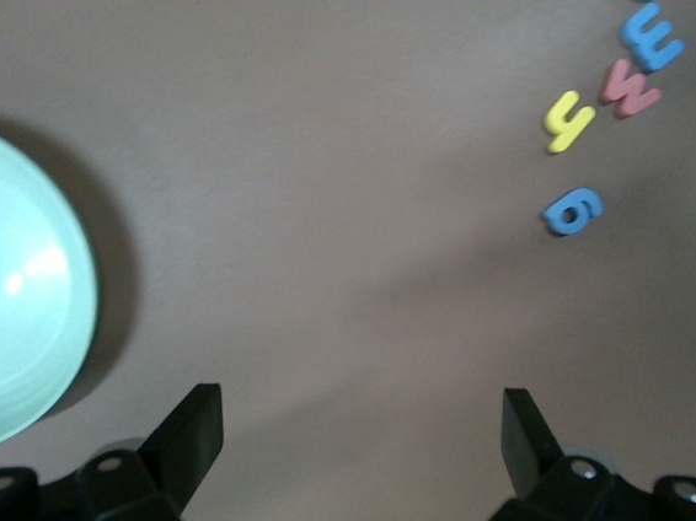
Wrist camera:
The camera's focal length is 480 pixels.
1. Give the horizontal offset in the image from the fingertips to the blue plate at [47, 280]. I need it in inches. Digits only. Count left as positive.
7.9
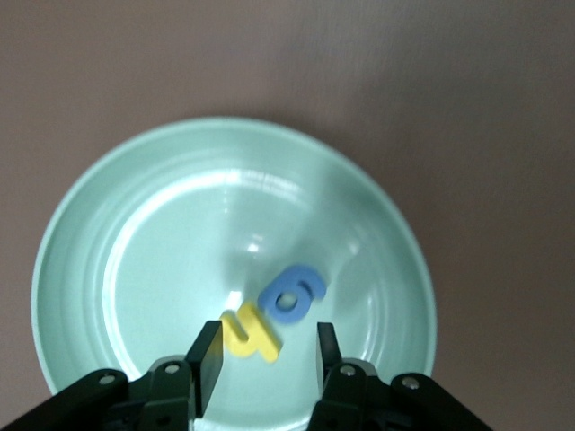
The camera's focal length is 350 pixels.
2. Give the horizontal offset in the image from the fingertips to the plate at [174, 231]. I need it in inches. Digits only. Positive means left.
2.0
